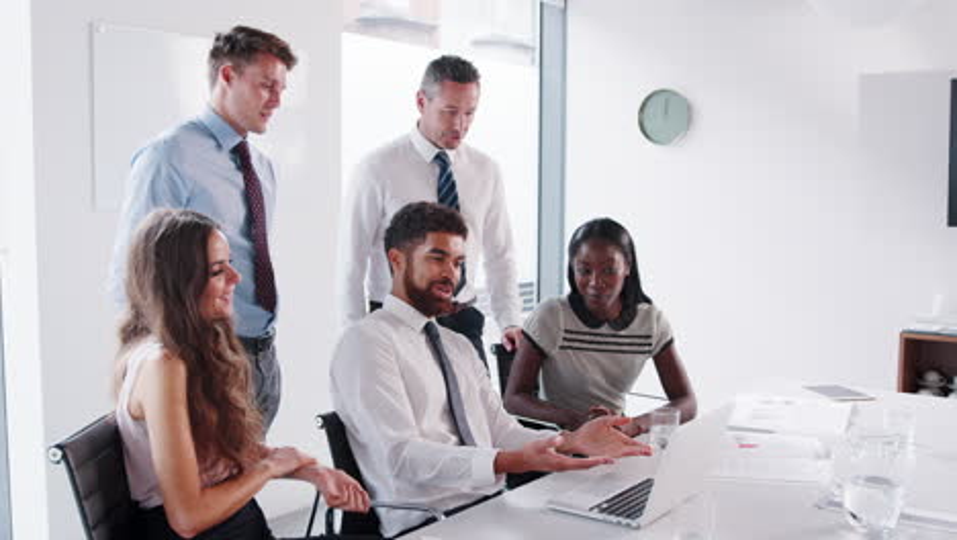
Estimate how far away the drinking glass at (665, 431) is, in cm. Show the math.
Endpoints: (667, 406), (660, 451)
Real span: about 10.6 cm
Span in the image = sqrt((667 - 660)^2 + (451 - 406)^2) = 46 px
Focal length: about 980 px
Depth = focal length * real span / span in the image = 980 * 10.6 / 46 = 225.8 cm
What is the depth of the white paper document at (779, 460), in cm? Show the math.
Endpoints: (719, 453), (830, 460)
Real span: about 25.0 cm
Span in the image = sqrt((830 - 719)^2 + (460 - 453)^2) = 111 px
Depth = focal length * real span / span in the image = 980 * 25.0 / 111 = 220.7 cm
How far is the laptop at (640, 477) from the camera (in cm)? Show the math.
Endpoints: (551, 509), (731, 406)
Real span: about 42.6 cm
Span in the image = sqrt((731 - 551)^2 + (509 - 406)^2) = 207 px
Depth = focal length * real span / span in the image = 980 * 42.6 / 207 = 201.7 cm
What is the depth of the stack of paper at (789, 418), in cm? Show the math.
Endpoints: (731, 410), (847, 419)
Real span: about 31.5 cm
Span in the image = sqrt((847 - 731)^2 + (419 - 410)^2) = 116 px
Depth = focal length * real span / span in the image = 980 * 31.5 / 116 = 266.1 cm
